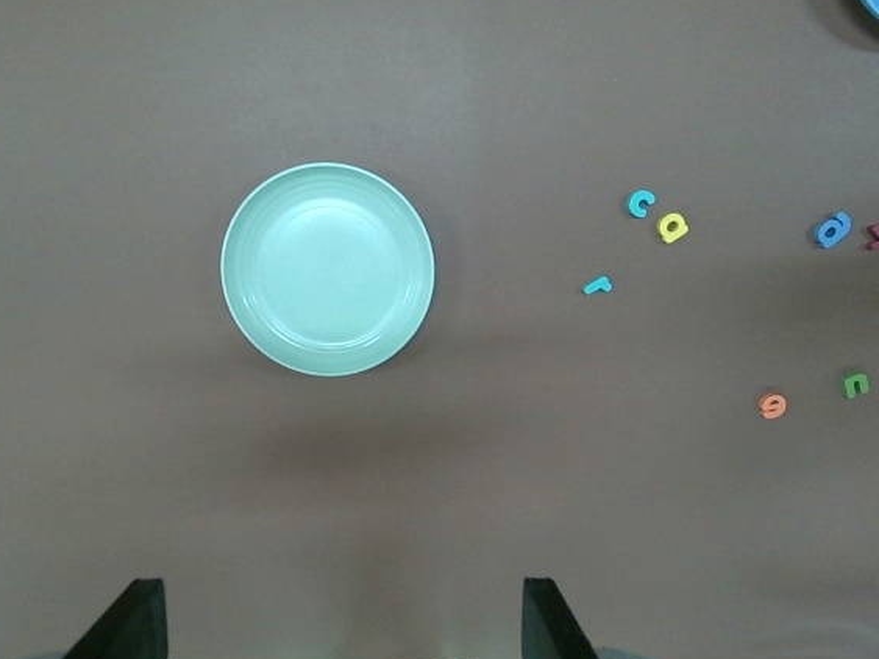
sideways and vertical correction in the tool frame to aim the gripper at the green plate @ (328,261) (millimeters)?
44mm to the left, 122mm up.
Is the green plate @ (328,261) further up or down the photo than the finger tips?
Up.
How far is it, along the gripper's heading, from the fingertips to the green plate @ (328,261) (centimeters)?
42.9cm.
